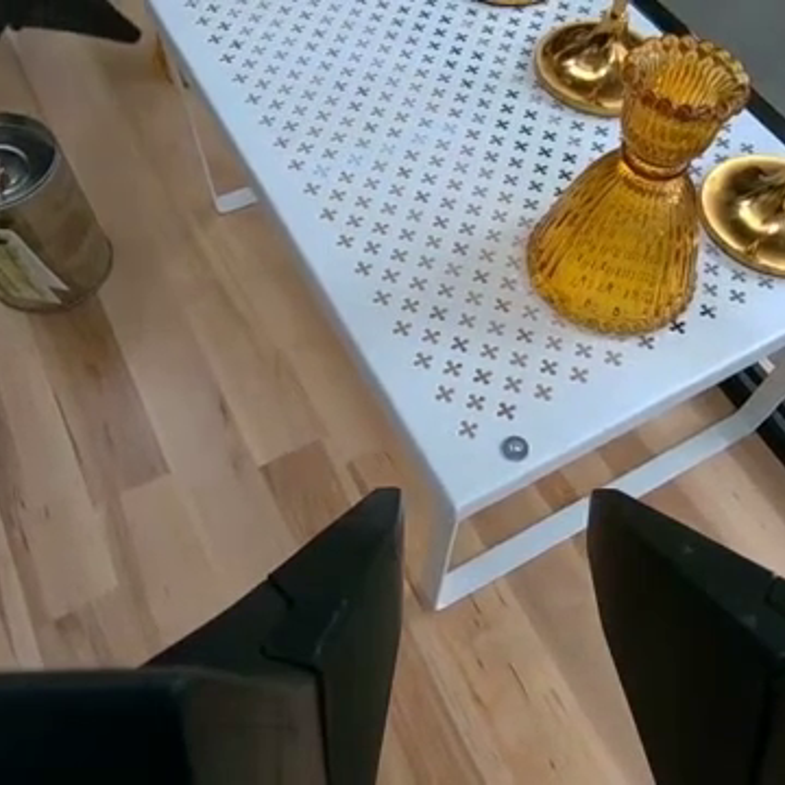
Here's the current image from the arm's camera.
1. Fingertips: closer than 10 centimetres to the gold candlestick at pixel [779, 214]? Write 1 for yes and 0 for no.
0
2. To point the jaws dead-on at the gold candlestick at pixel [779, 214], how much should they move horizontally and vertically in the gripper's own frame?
12.8 centimetres to the right / 2.3 centimetres up
